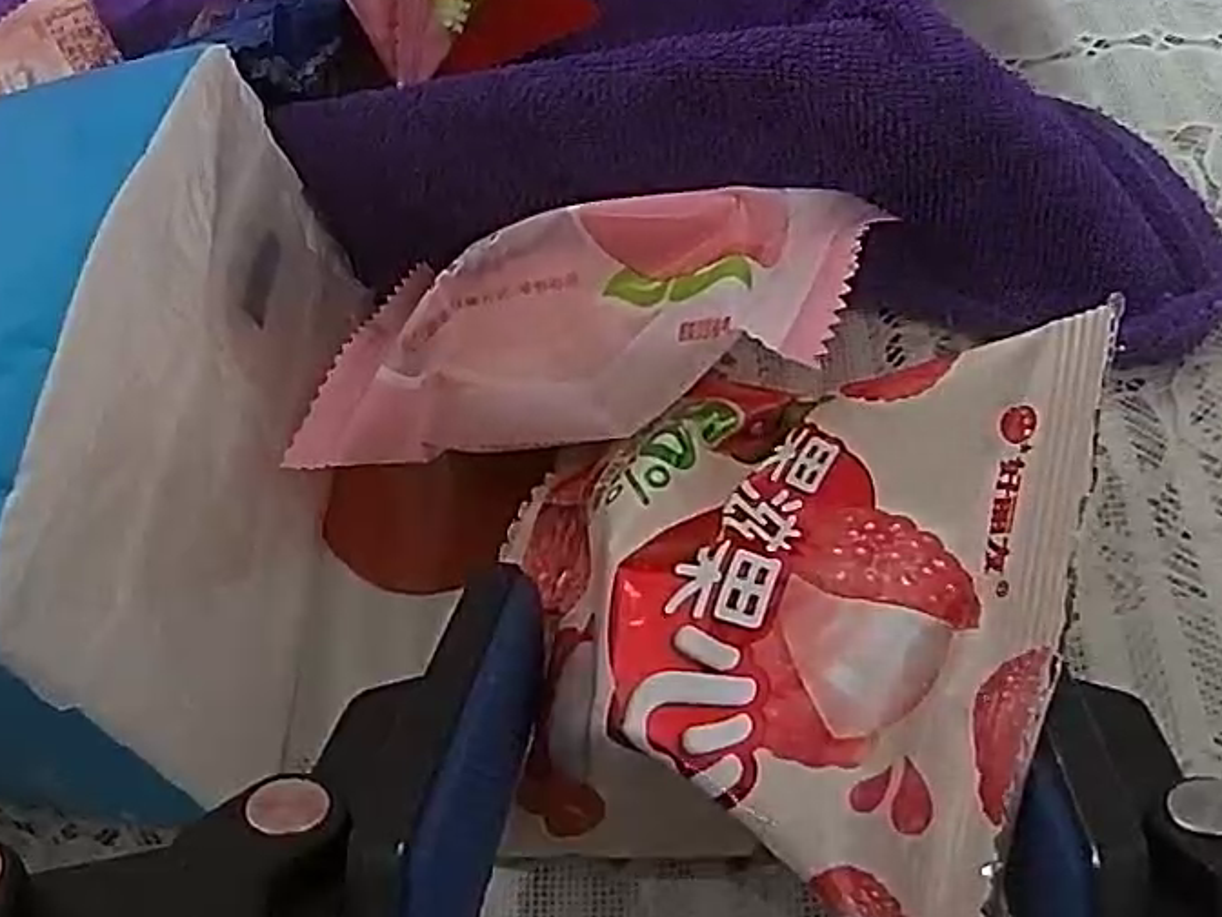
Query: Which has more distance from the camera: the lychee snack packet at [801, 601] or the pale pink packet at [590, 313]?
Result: the pale pink packet
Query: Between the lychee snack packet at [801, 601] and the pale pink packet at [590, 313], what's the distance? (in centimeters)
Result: ~4.3 cm
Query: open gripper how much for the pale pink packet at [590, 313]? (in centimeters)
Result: ~2.7 cm
